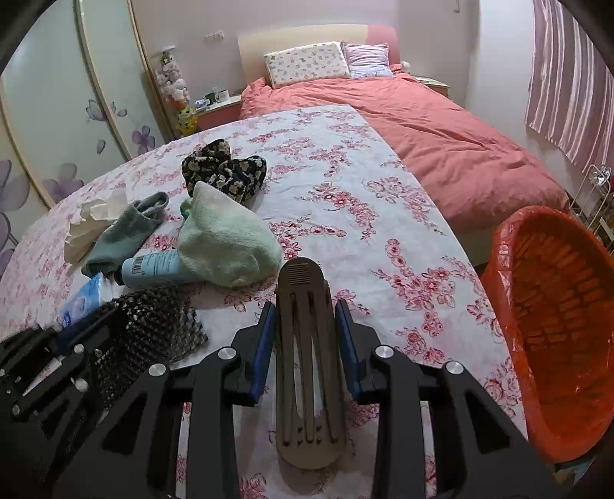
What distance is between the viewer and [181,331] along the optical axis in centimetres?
12.5

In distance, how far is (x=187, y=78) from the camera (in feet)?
5.087

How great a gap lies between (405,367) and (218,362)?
0.207 feet

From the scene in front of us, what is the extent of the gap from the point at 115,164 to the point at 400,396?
1802 millimetres

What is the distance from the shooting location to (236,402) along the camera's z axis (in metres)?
0.064

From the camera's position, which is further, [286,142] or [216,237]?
[286,142]

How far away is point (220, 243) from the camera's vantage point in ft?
0.443

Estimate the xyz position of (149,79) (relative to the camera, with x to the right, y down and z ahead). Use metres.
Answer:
(-1.437, -1.555, 1.368)

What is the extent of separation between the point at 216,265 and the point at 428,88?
79.09 inches

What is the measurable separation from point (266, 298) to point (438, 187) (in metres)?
0.606

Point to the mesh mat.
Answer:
(153, 318)

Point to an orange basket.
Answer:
[556,307]

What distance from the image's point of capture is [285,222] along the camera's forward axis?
0.590ft

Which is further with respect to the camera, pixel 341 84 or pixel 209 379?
pixel 341 84

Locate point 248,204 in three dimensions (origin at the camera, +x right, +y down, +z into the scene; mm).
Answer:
(-51, -40, 201)

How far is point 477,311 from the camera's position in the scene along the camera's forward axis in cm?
11.3

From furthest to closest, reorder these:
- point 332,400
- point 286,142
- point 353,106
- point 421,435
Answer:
point 353,106 > point 286,142 > point 332,400 > point 421,435

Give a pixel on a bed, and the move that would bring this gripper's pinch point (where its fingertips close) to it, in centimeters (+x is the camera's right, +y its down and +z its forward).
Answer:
(441, 146), offset (50.9, -43.1, 60.3)

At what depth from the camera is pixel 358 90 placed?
1.344 m

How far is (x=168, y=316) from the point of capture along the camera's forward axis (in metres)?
0.130
